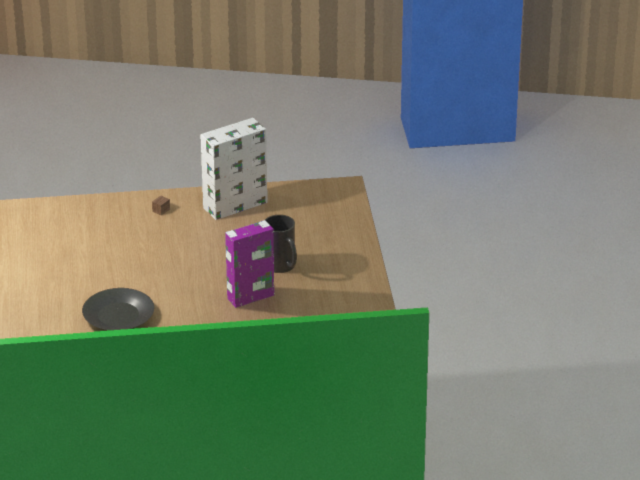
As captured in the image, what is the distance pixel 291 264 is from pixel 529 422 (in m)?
1.282

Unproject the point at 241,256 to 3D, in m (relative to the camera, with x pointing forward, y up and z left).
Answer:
(5.114, -0.037, 0.175)

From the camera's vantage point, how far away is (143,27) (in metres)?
7.810

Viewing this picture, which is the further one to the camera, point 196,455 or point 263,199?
point 263,199

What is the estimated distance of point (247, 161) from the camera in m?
5.439

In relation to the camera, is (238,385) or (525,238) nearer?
(238,385)

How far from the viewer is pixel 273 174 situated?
731.5cm

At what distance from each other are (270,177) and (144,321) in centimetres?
223.5

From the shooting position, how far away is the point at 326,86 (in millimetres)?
7767

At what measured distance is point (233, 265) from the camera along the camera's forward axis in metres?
5.120

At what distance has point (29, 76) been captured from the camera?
25.679 ft

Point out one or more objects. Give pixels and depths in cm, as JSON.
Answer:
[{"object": "box", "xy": [250, 263], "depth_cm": 513.8}, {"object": "mug", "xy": [283, 242], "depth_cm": 524.9}]

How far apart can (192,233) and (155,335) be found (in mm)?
788

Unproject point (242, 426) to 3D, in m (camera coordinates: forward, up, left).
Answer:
(4.834, -0.393, 0.163)

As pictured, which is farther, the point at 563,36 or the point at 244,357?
the point at 563,36

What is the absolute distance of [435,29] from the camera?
283.33 inches

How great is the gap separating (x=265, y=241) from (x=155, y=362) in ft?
1.738

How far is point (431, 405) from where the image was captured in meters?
6.342
